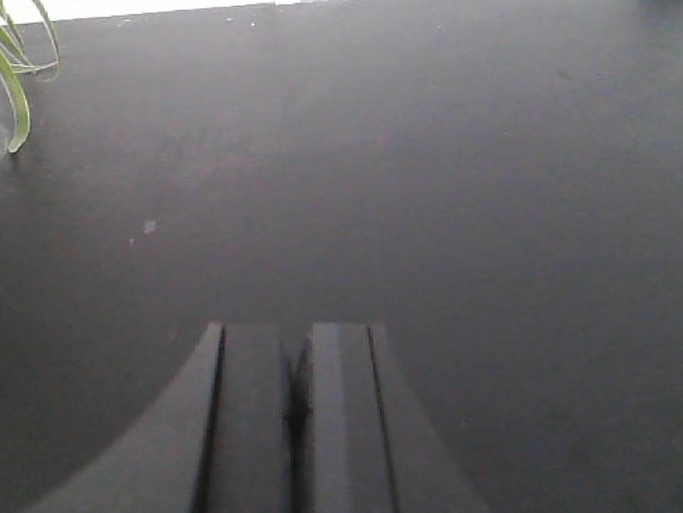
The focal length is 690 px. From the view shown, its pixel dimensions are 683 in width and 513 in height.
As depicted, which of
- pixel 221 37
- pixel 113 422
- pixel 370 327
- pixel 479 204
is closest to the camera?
pixel 370 327

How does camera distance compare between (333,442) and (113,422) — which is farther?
(113,422)

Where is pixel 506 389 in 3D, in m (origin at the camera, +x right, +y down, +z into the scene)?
(0.067, 0.054, 0.295)

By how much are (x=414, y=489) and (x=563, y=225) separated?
1.083 feet

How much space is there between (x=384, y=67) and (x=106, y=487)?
1.865 feet

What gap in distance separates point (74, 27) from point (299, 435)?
80.7cm

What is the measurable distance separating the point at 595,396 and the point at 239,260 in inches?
7.50

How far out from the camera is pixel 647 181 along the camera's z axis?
42.3 cm

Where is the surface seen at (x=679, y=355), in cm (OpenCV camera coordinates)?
(14.2, 4.1, 30.6)

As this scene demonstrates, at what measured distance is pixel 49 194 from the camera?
0.457 meters

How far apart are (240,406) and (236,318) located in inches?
9.70

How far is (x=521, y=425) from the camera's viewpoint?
27.9cm

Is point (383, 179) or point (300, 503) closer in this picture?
point (300, 503)

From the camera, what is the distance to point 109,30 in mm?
764

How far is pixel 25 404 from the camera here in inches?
11.87

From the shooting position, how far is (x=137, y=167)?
0.486 metres

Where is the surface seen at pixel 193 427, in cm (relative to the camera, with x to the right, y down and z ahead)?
(-1.9, 2.2, 9.1)

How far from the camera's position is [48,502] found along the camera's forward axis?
75 millimetres

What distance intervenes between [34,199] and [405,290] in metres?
0.266

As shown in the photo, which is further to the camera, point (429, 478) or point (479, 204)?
point (479, 204)

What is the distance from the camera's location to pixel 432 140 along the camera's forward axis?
48.6 cm

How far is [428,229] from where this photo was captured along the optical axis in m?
0.396

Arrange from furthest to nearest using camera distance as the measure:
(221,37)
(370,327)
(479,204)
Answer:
(221,37) > (479,204) > (370,327)
